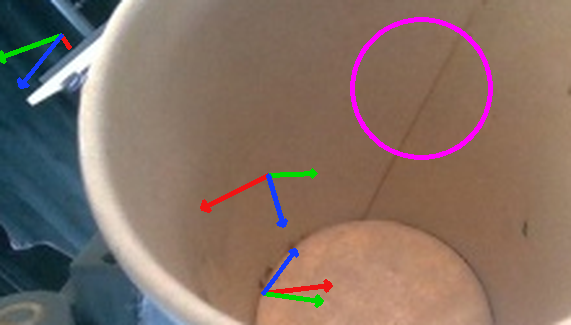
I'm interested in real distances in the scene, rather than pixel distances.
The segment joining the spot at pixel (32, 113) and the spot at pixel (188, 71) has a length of 228.1 centimeters.
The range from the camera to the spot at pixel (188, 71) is 8.4 centimeters.
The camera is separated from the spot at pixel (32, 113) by 216.1 centimeters.
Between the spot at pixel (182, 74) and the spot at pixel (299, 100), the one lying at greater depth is the spot at pixel (299, 100).
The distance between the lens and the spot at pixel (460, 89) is 10.2 centimeters.
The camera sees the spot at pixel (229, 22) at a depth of 8.6 centimeters.
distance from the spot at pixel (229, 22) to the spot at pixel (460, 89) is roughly 4.4 centimeters
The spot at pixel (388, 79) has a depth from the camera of 10.8 centimeters.
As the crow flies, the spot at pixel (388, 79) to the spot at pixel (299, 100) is 1.8 centimeters.
